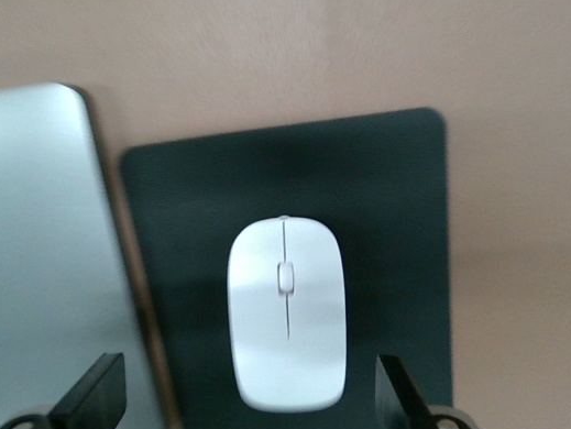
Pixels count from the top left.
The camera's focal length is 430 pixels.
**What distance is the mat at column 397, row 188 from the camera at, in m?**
I'd estimate 0.217 m.

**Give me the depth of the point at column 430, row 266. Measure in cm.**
It's about 23.0 cm away.

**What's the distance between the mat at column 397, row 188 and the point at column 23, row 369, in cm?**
It's about 22.6 cm.

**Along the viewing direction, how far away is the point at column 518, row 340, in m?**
0.245 m, roughly.

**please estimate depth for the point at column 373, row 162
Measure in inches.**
Approximately 8.4 in.

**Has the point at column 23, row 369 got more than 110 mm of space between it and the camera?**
Yep

